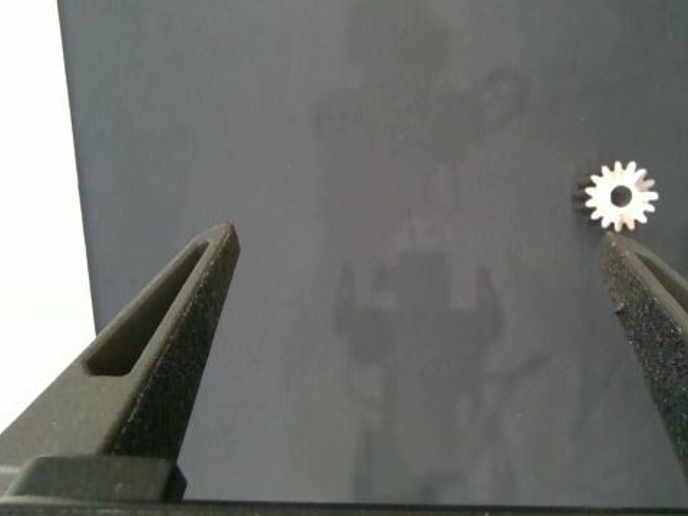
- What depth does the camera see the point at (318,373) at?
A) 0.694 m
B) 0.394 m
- B) 0.394 m
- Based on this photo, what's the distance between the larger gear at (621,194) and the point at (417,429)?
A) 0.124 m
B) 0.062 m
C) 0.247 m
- C) 0.247 m
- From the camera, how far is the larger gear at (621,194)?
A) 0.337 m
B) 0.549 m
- A) 0.337 m
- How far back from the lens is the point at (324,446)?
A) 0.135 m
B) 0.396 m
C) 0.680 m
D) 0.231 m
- B) 0.396 m
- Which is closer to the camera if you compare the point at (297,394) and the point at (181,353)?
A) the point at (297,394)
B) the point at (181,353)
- B) the point at (181,353)
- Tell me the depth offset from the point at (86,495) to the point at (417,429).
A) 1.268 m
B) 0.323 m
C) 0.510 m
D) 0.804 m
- B) 0.323 m
